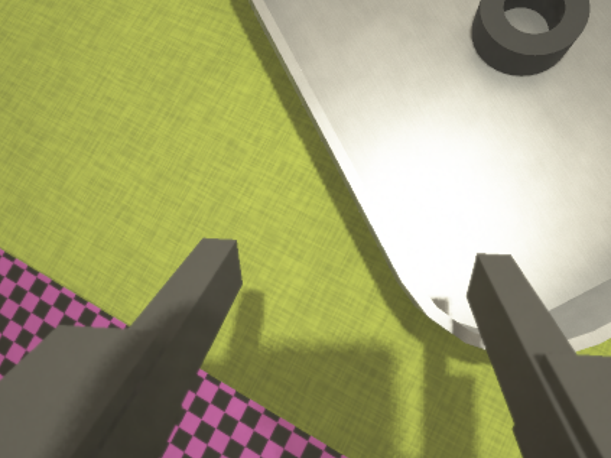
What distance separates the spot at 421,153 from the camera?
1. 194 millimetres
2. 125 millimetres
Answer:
1
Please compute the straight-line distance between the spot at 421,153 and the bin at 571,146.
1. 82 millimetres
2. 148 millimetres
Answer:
1
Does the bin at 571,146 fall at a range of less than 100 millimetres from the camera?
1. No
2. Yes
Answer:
1
